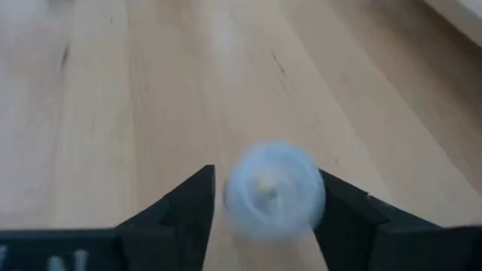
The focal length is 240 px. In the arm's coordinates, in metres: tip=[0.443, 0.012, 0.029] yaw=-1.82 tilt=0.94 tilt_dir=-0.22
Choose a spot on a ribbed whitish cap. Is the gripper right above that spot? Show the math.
Ribbed whitish cap: at (275, 185)
Where the gripper would land: (261, 174)
Offset right in the picture ≈ 0.003 m
Offset up in the picture ≈ -0.012 m
Picture right, in the arm's axes = (cos(yaw), sin(yaw)) = (cos(-1.82), sin(-1.82)) = (-0.247, -0.969)
Picture up, in the arm's axes = (-sin(yaw), cos(yaw)) = (0.969, -0.247)
Move = offset right × picture right + offset up × picture up = 0.003 × (-0.247, -0.969) + (-0.012) × (0.969, -0.247) = (-0.012, 0.000) m
Goal = tip + move = (0.443, 0.012) + (-0.012, 0.000) = (0.431, 0.012) m
Distance to move = √((-0.012)² + 0.000²) = 0.012 m
Lined up (within 0.02 m)? 0.012 < 0.02, so yes
